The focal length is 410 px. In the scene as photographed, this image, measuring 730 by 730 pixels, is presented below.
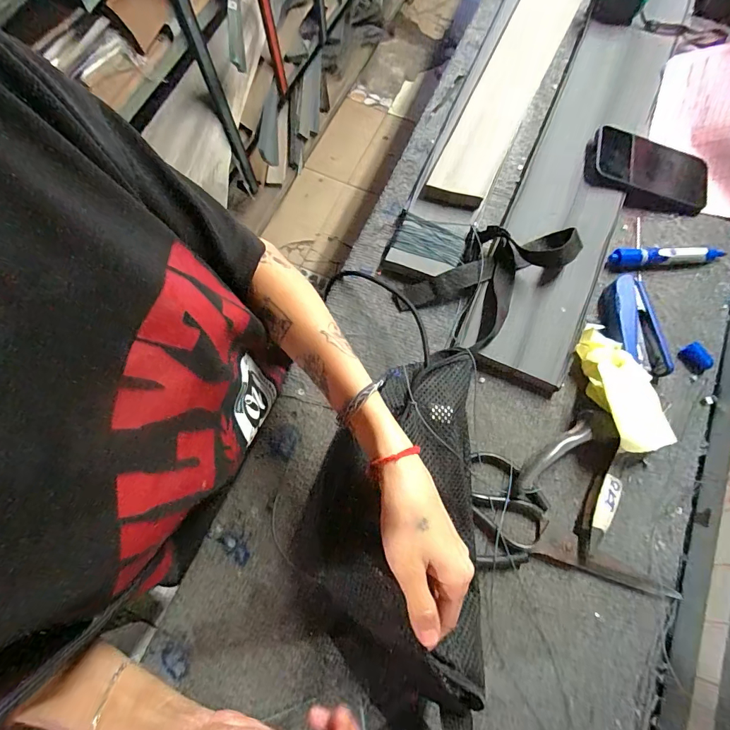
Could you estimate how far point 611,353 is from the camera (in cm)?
40.6

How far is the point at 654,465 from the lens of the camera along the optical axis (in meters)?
0.406

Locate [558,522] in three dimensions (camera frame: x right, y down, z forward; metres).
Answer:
(0.181, 0.147, 0.384)

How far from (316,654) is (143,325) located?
0.312m

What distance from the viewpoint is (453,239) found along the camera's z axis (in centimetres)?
45.4

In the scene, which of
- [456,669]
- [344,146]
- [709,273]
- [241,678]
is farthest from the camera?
[344,146]

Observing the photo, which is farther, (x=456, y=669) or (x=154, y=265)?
(x=456, y=669)

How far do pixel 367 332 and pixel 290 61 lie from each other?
111.8cm

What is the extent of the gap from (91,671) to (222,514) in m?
0.138

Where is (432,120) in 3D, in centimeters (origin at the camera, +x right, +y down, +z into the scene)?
(8.8, -31.8, 53.4)

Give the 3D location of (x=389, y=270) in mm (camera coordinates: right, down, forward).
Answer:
(27, -105, 460)

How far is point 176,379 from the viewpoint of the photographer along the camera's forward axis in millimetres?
244

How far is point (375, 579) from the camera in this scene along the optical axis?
0.369 meters

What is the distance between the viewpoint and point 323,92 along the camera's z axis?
4.805 ft

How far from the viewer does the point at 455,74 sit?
0.562 m

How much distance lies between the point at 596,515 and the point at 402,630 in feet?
0.651

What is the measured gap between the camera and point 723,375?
16.55 inches

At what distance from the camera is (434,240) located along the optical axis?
1.484 ft

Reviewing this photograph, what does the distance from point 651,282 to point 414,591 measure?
43.0 centimetres

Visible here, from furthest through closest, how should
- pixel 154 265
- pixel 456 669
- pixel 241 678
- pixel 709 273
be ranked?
pixel 709 273 → pixel 241 678 → pixel 456 669 → pixel 154 265

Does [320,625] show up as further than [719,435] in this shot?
No

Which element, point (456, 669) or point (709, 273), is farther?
point (709, 273)

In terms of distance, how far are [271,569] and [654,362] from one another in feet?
1.427
